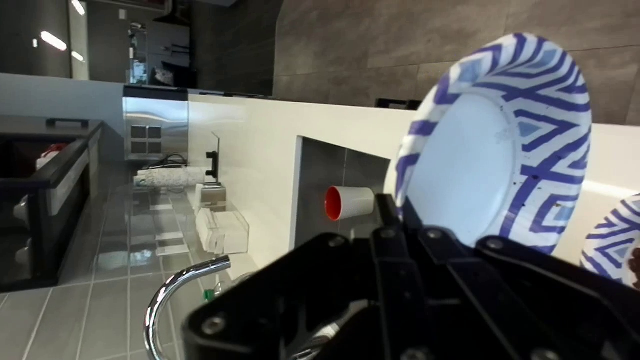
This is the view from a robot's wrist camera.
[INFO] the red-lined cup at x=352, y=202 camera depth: 95 cm
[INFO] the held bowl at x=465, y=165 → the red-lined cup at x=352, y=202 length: 75 cm
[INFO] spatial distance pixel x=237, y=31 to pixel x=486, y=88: 459 cm
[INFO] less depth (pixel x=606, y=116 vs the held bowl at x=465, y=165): the held bowl at x=465, y=165
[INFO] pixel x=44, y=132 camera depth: 183 cm
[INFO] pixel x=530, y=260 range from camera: 11 cm
